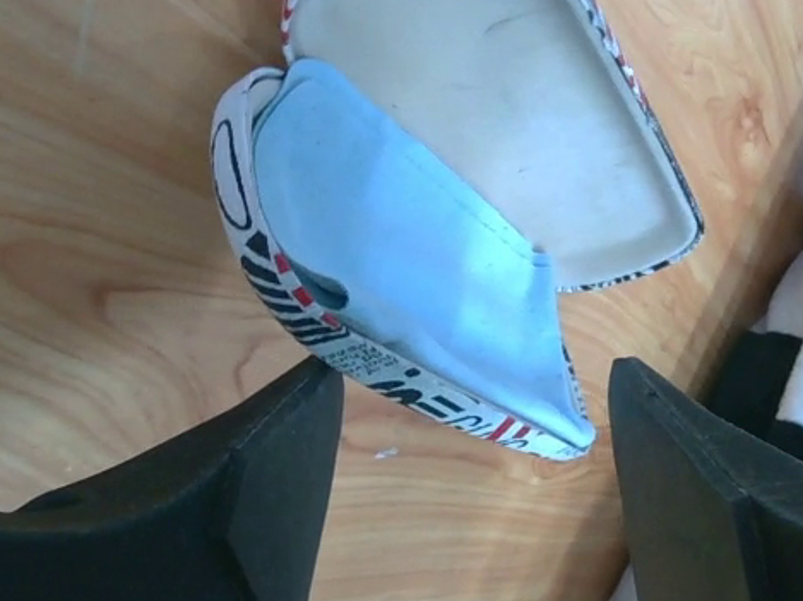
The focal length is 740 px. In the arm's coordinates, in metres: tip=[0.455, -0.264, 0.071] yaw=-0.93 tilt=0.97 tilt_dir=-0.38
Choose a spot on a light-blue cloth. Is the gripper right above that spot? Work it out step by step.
Light-blue cloth: pixel (380, 221)
Spot straight below the gripper: (478, 368)
Offset right in the picture ≈ -0.005 m
Offset up in the picture ≈ 0.028 m
Picture right, in the arm's axes = (cos(yaw), sin(yaw)) = (cos(-0.93), sin(-0.93)) = (0.598, -0.802)
Picture up, in the arm's axes = (-sin(yaw), cos(yaw)) = (0.802, 0.598)
Move = offset right × picture right + offset up × picture up = -0.005 × (0.598, -0.802) + 0.028 × (0.802, 0.598) = (0.019, 0.021) m
Target = tip + move = (0.455, -0.264) + (0.019, 0.021) = (0.474, -0.243) m
Distance to move = √(0.019² + 0.021²) = 0.028 m
Lined up (within 0.02 m)? 0.028 ≥ 0.02, so no
